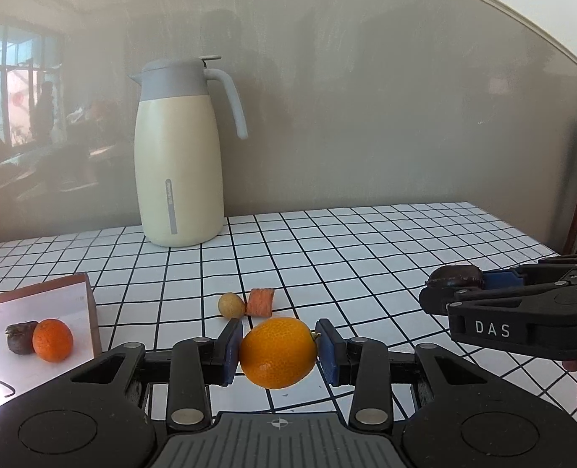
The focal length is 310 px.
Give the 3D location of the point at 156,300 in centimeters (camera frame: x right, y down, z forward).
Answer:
(-14.7, 7.3, 32.4)

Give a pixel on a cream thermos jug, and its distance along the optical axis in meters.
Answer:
[177, 162], 0.392 meters

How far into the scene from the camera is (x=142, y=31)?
41.4 cm

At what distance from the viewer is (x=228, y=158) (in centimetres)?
54.0

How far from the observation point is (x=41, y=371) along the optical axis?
20.0cm

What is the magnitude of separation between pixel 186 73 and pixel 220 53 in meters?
0.142

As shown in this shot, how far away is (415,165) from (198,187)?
46.2 cm

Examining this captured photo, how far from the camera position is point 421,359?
0.276 ft

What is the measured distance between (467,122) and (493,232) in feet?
0.925

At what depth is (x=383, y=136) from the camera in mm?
593

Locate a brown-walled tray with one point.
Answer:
(87,322)

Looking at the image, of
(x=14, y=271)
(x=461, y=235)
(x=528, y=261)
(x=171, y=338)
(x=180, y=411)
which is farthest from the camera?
(x=461, y=235)

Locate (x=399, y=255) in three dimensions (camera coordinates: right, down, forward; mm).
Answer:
(160, 29, 433)

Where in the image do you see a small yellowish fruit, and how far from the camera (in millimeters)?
(231, 305), 290 millimeters

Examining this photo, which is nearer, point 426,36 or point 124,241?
point 124,241

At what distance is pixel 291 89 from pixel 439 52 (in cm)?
35.5

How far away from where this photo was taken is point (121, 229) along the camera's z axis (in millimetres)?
498

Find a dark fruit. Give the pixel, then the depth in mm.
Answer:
[21, 337], 206 mm

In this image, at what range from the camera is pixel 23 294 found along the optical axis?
0.242 m

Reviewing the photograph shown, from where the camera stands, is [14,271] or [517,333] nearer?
[517,333]

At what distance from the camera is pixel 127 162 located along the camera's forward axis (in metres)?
0.496
